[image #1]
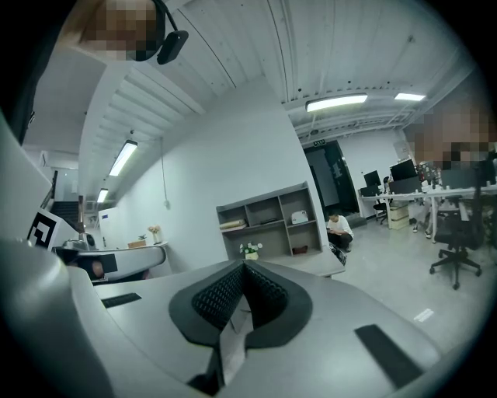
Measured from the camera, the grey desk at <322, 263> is 0.66 m away.
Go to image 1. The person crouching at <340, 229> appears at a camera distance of 1.74 m.
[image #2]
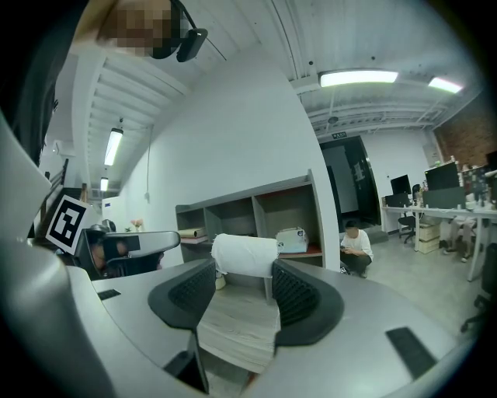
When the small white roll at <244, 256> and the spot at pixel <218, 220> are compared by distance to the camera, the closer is the small white roll at <244, 256>.
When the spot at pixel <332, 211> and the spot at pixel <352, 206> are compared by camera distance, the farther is the spot at pixel <352, 206>.
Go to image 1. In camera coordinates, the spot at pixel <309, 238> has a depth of 0.96 m.
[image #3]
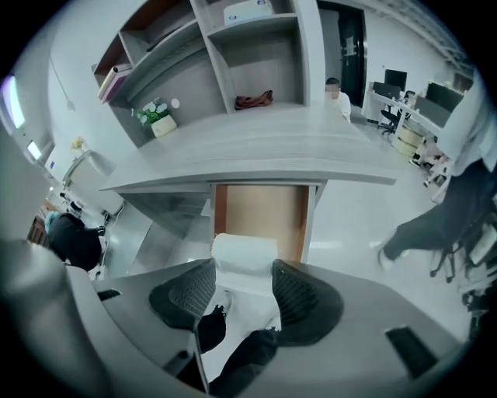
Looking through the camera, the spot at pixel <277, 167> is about 0.12 m away.
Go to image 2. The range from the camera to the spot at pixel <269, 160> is 0.59 m.
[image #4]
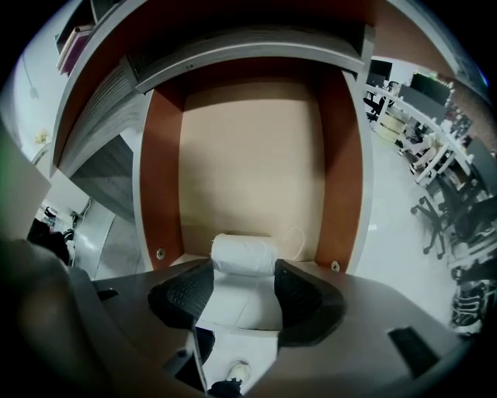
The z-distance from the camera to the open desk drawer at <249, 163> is 0.11 m.
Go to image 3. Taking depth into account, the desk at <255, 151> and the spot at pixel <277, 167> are 0.05 m apart.
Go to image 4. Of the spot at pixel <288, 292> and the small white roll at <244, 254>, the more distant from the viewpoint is the small white roll at <244, 254>.
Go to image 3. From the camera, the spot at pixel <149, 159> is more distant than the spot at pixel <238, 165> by 0.13 m.
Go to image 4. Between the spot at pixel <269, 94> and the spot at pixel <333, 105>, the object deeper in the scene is the spot at pixel <269, 94>.
